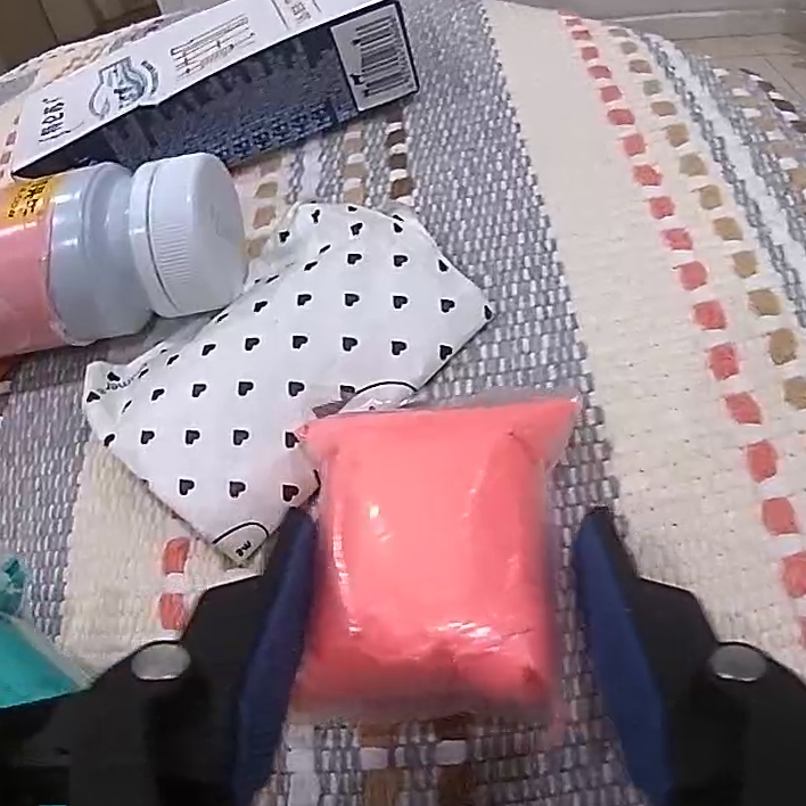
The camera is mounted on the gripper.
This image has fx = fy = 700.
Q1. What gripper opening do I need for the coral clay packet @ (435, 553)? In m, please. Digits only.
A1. 0.038

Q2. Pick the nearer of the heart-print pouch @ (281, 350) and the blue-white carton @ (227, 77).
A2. heart-print pouch

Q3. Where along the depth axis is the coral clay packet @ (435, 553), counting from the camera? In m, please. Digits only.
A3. 0.107

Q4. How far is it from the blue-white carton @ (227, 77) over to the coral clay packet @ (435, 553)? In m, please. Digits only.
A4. 0.158

